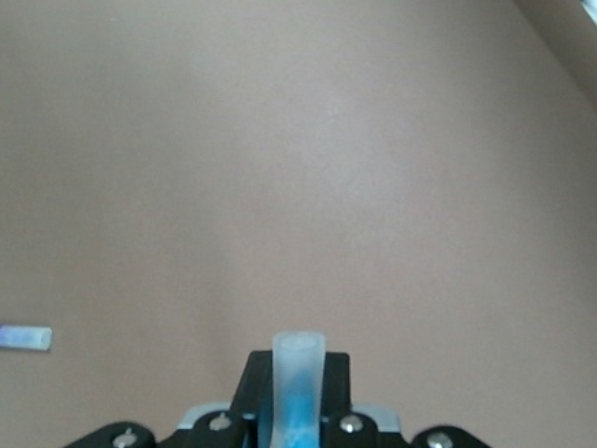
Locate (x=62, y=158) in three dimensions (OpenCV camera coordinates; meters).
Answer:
(-0.192, -0.054, 0.444)

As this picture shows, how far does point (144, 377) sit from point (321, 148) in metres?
0.212

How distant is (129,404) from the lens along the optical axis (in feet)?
1.286

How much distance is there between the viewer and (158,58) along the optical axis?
45.0 cm

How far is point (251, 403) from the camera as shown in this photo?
13.4cm

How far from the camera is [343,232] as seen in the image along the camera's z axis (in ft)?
1.288

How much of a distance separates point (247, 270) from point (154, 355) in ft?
0.295

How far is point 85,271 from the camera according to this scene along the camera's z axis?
41.9cm

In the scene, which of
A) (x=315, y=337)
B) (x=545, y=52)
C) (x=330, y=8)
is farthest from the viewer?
(x=330, y=8)

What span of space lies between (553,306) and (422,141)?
0.494ft

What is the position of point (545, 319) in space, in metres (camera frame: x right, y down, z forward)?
(0.170, 0.066, 0.356)

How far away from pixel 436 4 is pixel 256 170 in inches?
7.92

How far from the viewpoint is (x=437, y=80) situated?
40.6 cm

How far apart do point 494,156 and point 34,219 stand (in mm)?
362

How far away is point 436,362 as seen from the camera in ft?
1.190

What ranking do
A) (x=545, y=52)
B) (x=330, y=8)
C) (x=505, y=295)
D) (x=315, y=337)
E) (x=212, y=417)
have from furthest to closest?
(x=330, y=8) > (x=545, y=52) > (x=505, y=295) > (x=315, y=337) > (x=212, y=417)

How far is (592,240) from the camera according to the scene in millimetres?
362

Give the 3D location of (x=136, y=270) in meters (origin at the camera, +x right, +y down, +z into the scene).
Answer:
(-0.122, 0.035, 0.412)

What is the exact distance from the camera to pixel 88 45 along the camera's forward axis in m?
0.464

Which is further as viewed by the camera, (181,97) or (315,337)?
(181,97)

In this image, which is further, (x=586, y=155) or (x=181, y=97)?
(x=181, y=97)

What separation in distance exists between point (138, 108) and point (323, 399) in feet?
1.198

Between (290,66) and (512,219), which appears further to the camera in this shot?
(290,66)
